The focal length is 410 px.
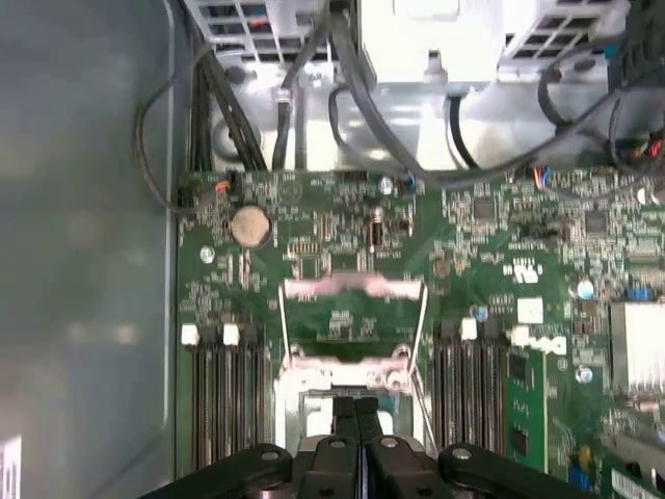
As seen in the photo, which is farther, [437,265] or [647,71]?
[437,265]

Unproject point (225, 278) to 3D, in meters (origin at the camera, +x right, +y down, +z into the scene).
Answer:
(-0.055, 0.013, 0.217)

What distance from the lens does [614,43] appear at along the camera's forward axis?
8.02 inches

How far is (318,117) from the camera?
0.235 meters

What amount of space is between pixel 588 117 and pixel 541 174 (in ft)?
0.117

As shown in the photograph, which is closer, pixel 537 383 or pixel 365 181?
pixel 537 383

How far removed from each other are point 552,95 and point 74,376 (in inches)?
10.55

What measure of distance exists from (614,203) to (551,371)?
0.094 m

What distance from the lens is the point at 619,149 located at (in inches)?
8.62

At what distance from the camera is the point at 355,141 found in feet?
0.766

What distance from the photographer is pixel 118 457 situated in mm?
164

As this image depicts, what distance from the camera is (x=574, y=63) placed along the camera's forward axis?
22.8 cm

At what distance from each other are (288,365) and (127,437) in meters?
0.078

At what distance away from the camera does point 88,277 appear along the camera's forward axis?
0.145 metres

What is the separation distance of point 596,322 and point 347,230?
13.7 cm

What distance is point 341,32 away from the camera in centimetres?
15.2

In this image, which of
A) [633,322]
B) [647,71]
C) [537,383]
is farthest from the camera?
[633,322]

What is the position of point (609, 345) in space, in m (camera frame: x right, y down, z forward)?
(0.144, 0.047, 0.211)

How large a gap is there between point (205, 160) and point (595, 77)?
0.750 feet

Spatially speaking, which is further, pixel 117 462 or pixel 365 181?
pixel 365 181

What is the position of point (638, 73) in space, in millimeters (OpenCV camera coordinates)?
(120, -70, 159)

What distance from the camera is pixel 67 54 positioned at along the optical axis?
0.435ft

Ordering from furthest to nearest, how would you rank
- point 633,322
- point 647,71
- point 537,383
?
point 633,322
point 537,383
point 647,71
